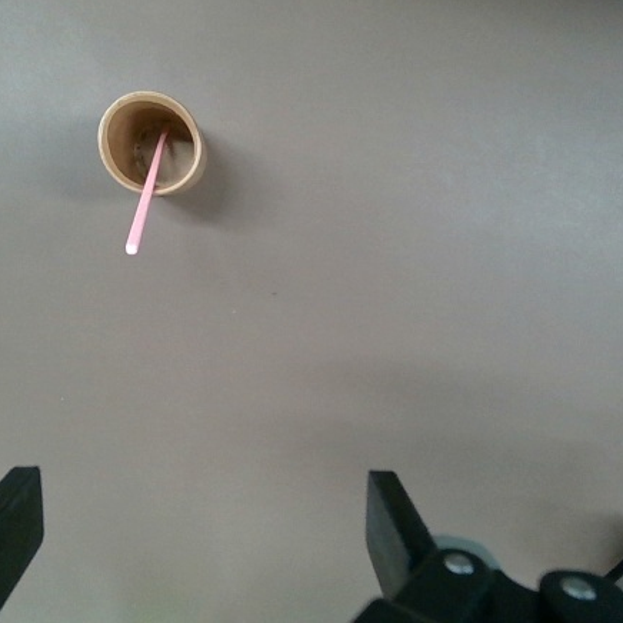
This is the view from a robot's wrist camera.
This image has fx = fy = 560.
Input: Suppose the chopstick at x=146, y=203 gets nudged to the right in the picture; would it end up more centred?
Output: yes
Input: Which way should the chopstick at x=146, y=203 be pushed to move it toward the middle of the photo, right or left?
Output: right
Input: Suppose a robot must pull the tan cup at x=149, y=143, not push it, so it ends up further off-centre in the image. Which side of the tan cup at x=149, y=143 should the gripper hold, right or left?
Output: left
